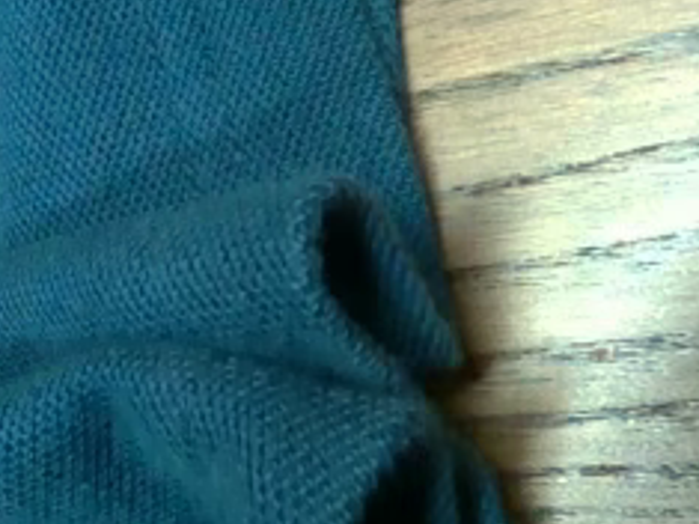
What's the distance to pixel (224,165) from the camera position?
4.1 inches
What's the straight distance from pixel (364,436) over to pixel (411,471)?
0.2 inches
Camera distance of pixel (435,379)?
3.9 inches
What's the as-the-crow-flies distance from pixel (435,379) to pixel (661,186)?
1.1 inches
What's the distance to pixel (364,436) from the camera position?
3.3 inches
Pixel (411,471) is how far from the camera?
3.4 inches
